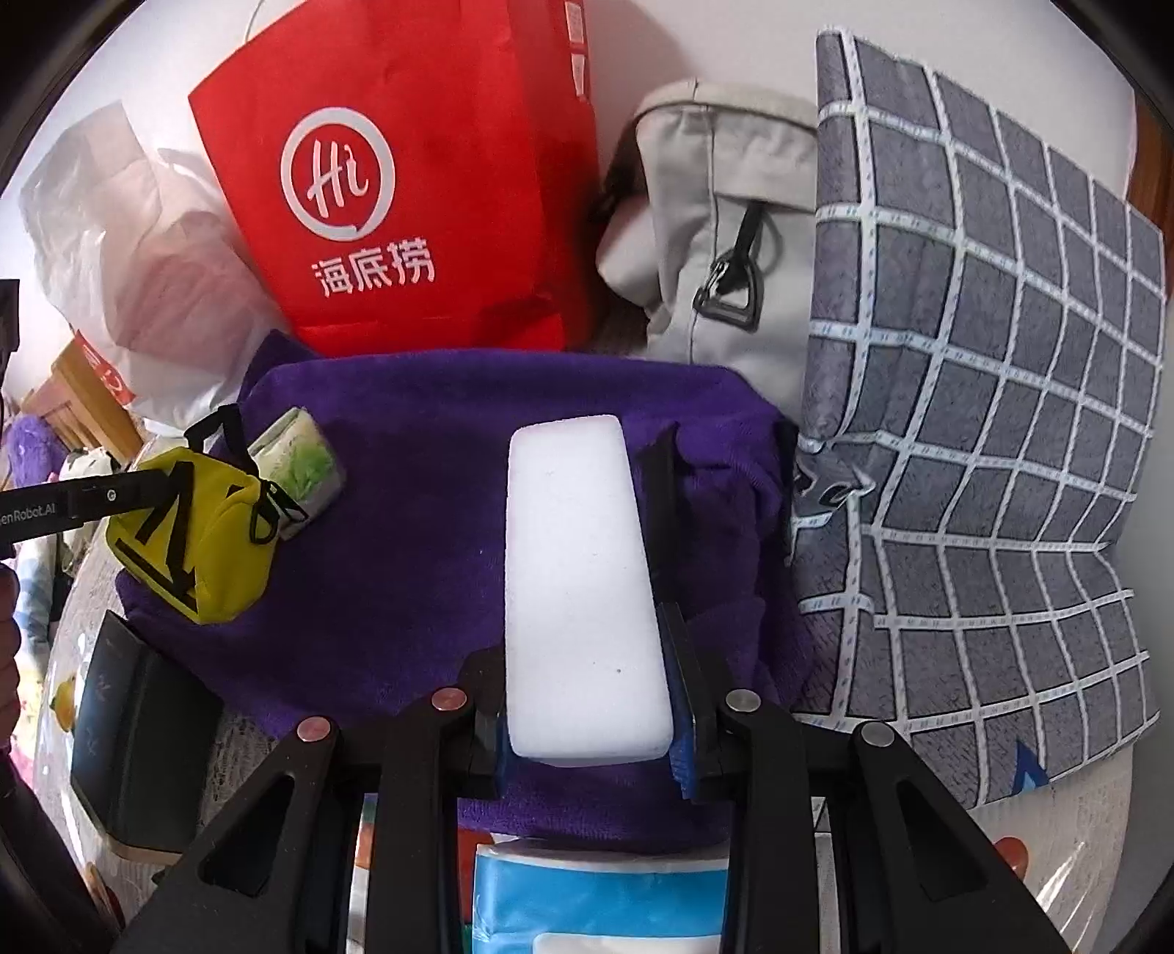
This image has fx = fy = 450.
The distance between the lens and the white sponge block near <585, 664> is 3 inches.
